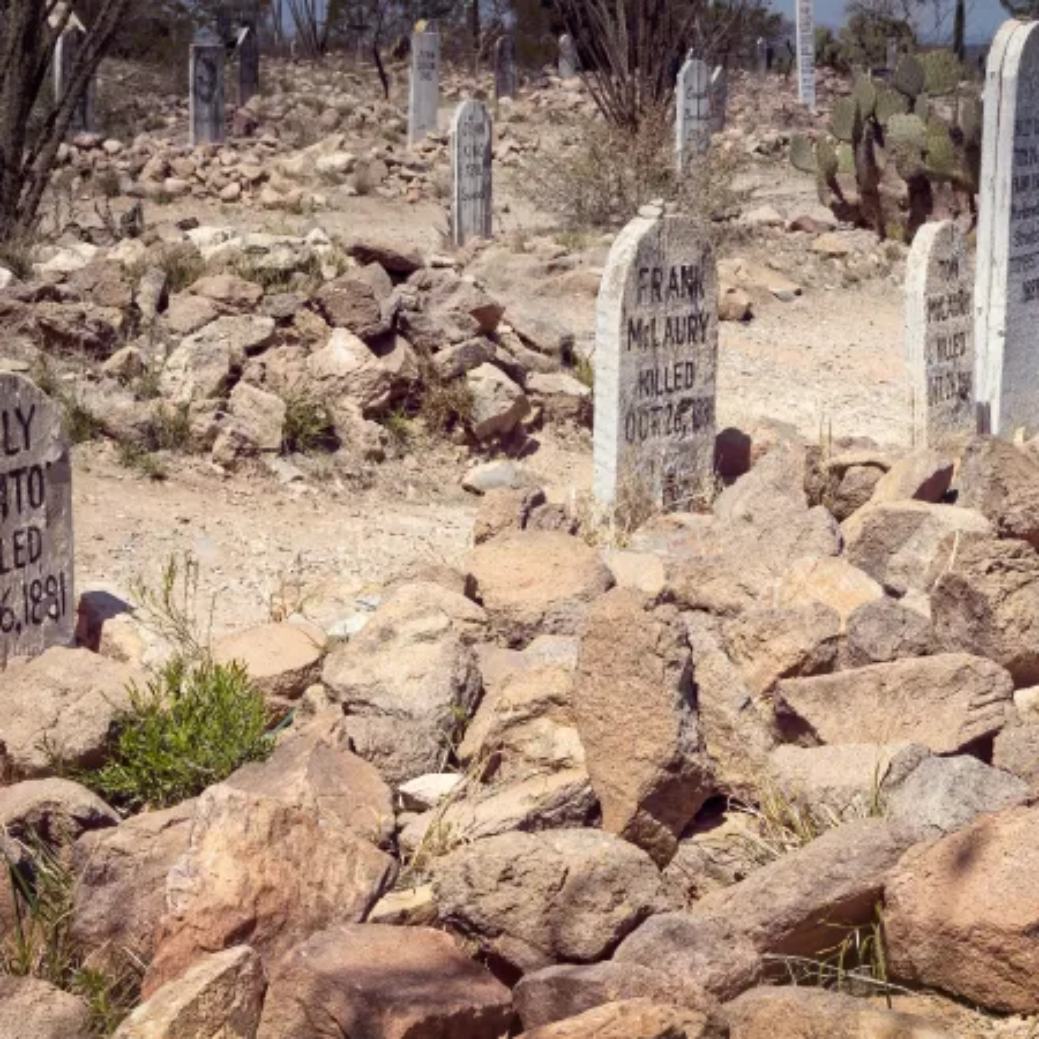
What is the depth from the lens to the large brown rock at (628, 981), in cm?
312.1
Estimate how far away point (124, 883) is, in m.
3.613
